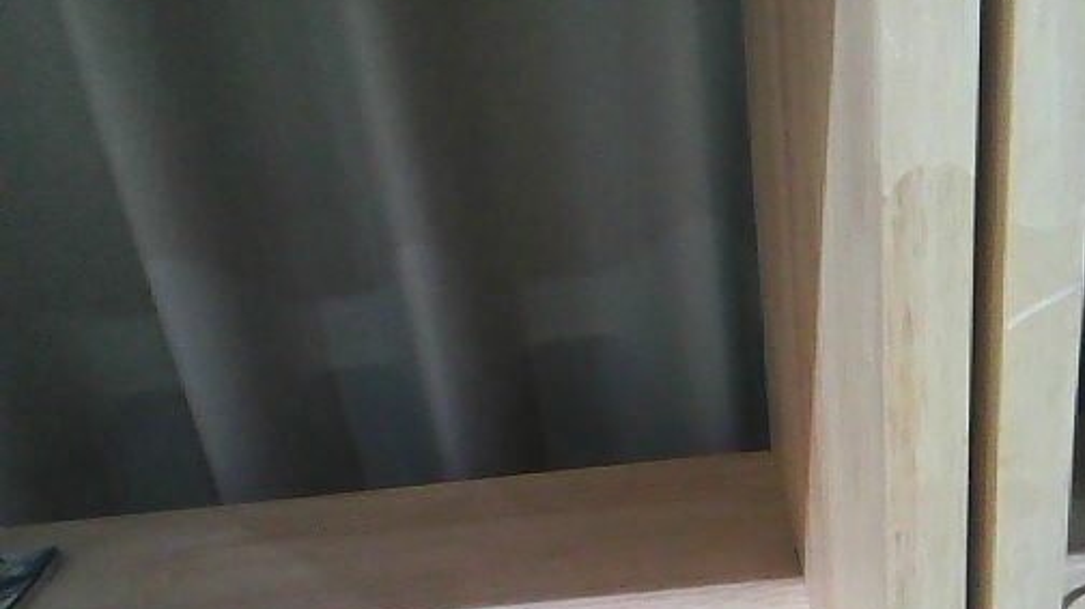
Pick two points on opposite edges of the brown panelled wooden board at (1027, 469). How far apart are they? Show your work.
Actual span ~ 2.0 cm
Edges: (973, 468), (1068, 471)
Span in the image = sqrt((1068 - 973)**2 + (471 - 468)**2) = 95 px
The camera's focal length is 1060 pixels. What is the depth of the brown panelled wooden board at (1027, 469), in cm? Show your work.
Distance = focal length * actual span / span in the image = 1060 * 2.0 / 95 = 22.3 cm
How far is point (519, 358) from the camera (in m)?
0.630
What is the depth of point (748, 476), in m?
0.540
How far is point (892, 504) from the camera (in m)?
0.237
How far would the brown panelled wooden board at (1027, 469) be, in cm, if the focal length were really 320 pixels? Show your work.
Distance = focal length * actual span / span in the image = 320 * 2.0 / 95 = 6.7 cm
